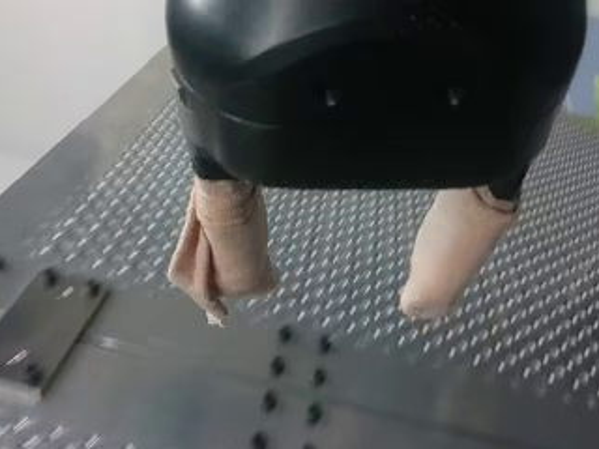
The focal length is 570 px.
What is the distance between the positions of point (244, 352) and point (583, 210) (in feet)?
1.60

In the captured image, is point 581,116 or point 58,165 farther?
point 581,116

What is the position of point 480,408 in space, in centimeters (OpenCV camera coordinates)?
(12.7, 12.9, 39.3)

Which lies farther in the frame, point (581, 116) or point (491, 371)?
point (581, 116)

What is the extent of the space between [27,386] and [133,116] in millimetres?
374

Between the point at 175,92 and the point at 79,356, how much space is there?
0.43m

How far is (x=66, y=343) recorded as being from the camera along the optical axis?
36.3 cm

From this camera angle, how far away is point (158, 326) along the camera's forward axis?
39.6 centimetres

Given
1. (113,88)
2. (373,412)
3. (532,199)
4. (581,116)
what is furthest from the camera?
(113,88)

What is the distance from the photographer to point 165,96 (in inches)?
27.40

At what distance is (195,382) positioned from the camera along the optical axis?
0.36 metres

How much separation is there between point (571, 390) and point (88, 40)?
1.44 m

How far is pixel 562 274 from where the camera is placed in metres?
0.56

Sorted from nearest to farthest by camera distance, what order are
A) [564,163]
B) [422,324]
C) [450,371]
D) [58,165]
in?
[450,371]
[422,324]
[58,165]
[564,163]

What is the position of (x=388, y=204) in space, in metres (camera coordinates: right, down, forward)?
(0.094, -0.021, 0.598)

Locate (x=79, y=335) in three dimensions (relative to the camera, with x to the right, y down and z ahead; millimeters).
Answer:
(-143, 73, 372)

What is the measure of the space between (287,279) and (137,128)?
0.27m

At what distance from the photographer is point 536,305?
505 millimetres

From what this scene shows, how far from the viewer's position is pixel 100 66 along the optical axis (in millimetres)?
1538

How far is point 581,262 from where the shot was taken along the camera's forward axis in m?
0.58

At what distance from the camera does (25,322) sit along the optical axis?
369 millimetres

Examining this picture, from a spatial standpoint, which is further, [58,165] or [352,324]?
[58,165]

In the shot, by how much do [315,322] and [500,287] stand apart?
0.637 feet
